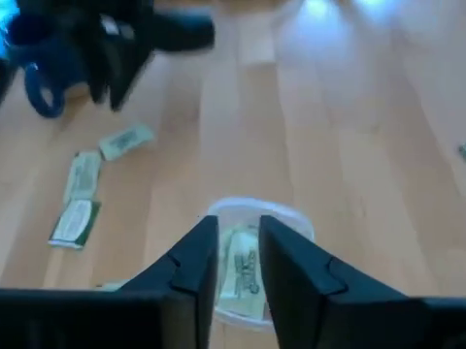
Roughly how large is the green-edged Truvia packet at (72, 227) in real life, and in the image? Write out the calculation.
Real size ≈ 5.0 cm
Edges: (65, 246), (84, 200)
Size in pixels = √((84 - 65)² + (246 - 200)²) = 50 px
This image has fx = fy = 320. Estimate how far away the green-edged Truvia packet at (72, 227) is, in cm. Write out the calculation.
Depth = focal length × real size / size in pixels = 320 × 5.0 / 50 = 32.0 cm
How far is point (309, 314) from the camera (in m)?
0.064
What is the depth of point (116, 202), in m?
0.325
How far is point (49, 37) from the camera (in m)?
0.355
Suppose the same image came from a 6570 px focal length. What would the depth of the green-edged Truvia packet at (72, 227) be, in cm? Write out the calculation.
Depth = focal length × real size / size in pixels = 6570 × 5.0 / 50 = 657.0 cm
